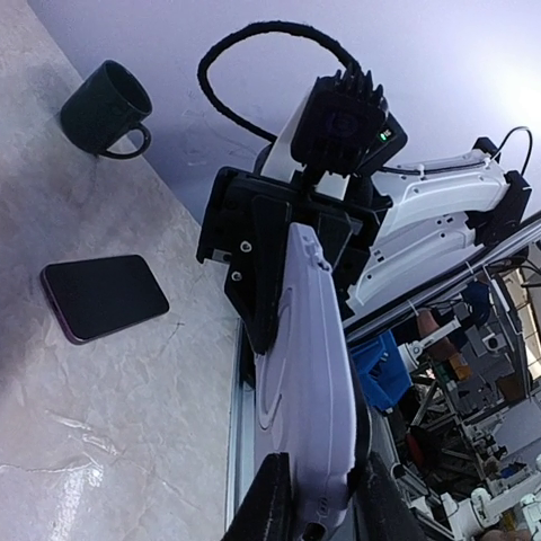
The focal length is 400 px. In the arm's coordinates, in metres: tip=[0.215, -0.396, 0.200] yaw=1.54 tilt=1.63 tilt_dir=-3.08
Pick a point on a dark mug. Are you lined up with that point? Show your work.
Dark mug: pixel (109, 106)
Going straight down, the gripper lands: below the image
Error right in the image ≈ -0.230 m
Error up in the image ≈ 0.346 m
Image right, in the arm's axes = (cos(yaw), sin(yaw)) = (cos(1.54), sin(1.54)) = (0.031, 1.000)
Image up, in the arm's axes = (-sin(yaw), cos(yaw)) = (-1.000, 0.031)
Move = error right × image right + error up × image up = -0.230 × (0.031, 1.000) + 0.346 × (-1.000, 0.031) = (-0.353, -0.219) m
New position = tip + move = (0.215, -0.396) + (-0.353, -0.219) = (-0.138, -0.615) m
Distance to move = √((-0.353)² + (-0.219)²) = 0.415 m
Lined up (within 0.02 m)? 0.415 ≥ 0.02, so no
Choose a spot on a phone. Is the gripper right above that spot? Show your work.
Phone: pixel (105, 295)
Going straight down, the gripper lands: below the image
Error right in the image ≈ -0.063 m
Error up in the image ≈ 0.225 m
Image right, in the arm's axes = (cos(yaw), sin(yaw)) = (cos(1.54), sin(1.54)) = (0.031, 1.000)
Image up, in the arm's axes = (-sin(yaw), cos(yaw)) = (-1.000, 0.031)
Move = error right × image right + error up × image up = -0.063 × (0.031, 1.000) + 0.225 × (-1.000, 0.031) = (-0.227, -0.056) m
New position = tip + move = (0.215, -0.396) + (-0.227, -0.056) = (-0.012, -0.452) m
Distance to move = √((-0.227)² + (-0.056)²) = 0.234 m
Lined up (within 0.02 m)? 0.234 ≥ 0.02, so no
